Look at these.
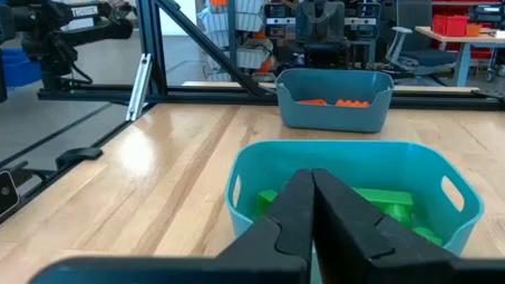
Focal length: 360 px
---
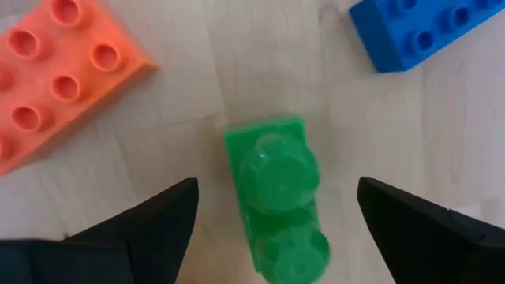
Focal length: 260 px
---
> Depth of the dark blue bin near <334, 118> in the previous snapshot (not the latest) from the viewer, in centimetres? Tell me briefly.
About 58.4 cm from the camera.
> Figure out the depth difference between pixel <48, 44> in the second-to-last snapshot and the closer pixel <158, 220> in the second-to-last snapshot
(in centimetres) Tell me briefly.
34.3 cm.
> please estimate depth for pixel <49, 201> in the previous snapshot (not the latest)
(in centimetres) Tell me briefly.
44.0 cm from the camera.
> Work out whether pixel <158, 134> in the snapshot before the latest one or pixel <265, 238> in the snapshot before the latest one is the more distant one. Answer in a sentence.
Pixel <158, 134> in the snapshot before the latest one is deeper.
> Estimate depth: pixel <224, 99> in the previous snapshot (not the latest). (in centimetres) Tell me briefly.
Roughly 77.0 cm from the viewpoint.
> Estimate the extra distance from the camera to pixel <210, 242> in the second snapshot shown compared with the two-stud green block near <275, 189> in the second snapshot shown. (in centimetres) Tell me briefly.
3.7 cm behind.
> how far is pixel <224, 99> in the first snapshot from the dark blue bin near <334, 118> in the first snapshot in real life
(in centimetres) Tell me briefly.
About 27.3 cm, straight-line.
